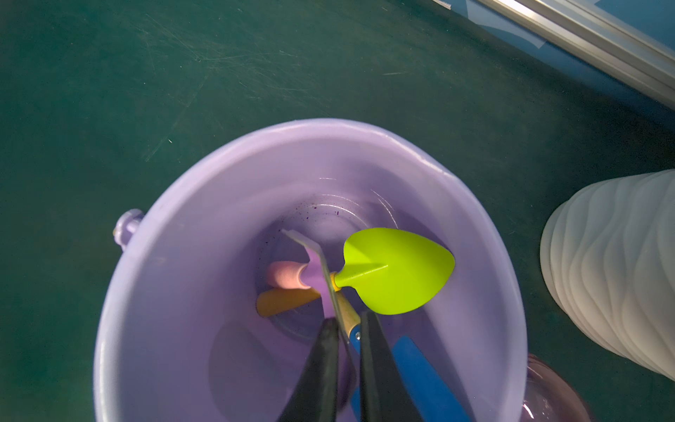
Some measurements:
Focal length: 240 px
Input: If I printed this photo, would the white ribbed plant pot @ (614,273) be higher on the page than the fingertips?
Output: Yes.
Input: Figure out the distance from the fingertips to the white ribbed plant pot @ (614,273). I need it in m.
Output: About 0.294 m.
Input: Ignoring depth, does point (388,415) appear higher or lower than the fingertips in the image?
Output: Lower.
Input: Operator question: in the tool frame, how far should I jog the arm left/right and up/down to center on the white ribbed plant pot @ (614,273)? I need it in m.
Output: Right: 0.262 m, then down: 0.073 m.
